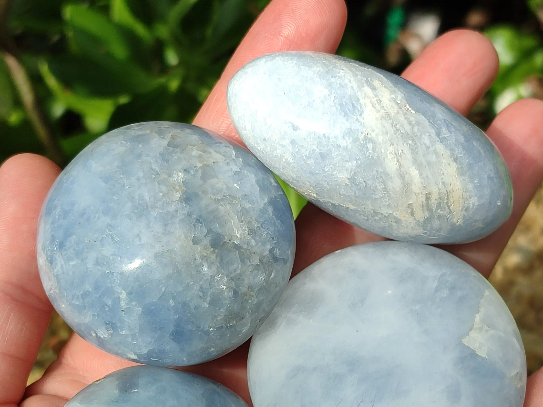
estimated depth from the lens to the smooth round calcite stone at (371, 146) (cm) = 20.9
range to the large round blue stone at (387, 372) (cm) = 21.1
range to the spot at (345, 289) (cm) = 21.9
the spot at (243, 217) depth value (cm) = 20.6
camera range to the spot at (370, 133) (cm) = 20.9
